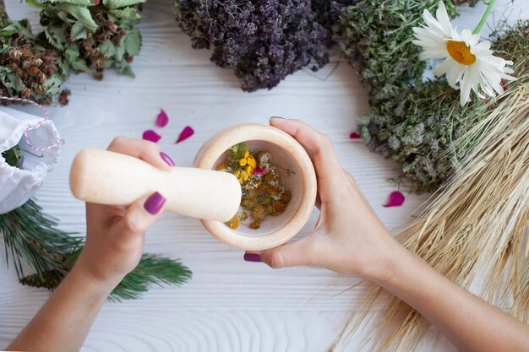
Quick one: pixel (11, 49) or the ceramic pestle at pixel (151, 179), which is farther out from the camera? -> pixel (11, 49)
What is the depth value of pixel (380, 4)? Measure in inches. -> 33.2 in
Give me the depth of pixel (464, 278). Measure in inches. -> 34.5 in
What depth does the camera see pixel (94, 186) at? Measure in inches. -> 25.6 in
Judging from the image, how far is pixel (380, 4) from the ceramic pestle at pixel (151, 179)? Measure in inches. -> 12.5 in
